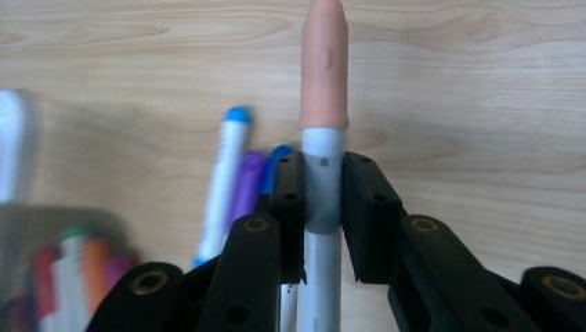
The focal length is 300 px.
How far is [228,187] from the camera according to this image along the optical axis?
17.3 centimetres

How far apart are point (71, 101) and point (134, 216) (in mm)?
123

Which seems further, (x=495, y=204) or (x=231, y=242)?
(x=495, y=204)

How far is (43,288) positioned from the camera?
21.1cm

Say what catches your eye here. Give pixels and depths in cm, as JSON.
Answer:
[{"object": "peach-capped marker", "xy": [322, 139], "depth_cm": 8.9}]

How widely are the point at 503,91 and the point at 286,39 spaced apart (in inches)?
4.68

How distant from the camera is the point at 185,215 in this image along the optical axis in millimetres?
198

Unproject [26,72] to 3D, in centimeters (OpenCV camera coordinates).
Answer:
(-24.8, -8.7, 27.8)

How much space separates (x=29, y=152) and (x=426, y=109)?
0.32 m

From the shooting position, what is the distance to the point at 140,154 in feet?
0.71

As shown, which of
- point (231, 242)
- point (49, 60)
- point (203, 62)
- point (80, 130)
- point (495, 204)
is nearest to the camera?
point (231, 242)

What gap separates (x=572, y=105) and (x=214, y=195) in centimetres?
17.7

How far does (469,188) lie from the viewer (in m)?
0.14

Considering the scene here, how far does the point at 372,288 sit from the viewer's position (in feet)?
0.50

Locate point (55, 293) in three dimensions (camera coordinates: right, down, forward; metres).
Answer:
(-0.165, 0.089, 0.207)

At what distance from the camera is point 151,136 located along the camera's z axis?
215 mm

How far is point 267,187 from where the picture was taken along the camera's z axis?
16.2cm
